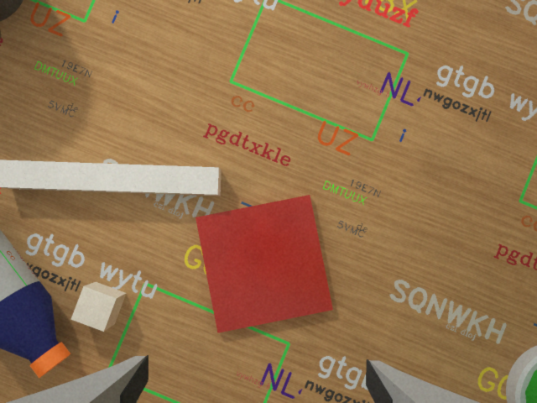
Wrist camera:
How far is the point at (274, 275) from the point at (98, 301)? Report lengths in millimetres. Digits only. 155
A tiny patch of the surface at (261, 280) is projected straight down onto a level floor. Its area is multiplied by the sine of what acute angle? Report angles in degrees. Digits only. 90
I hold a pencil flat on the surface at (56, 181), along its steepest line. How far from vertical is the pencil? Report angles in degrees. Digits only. 90
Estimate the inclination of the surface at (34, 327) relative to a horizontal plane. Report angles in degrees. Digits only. 48
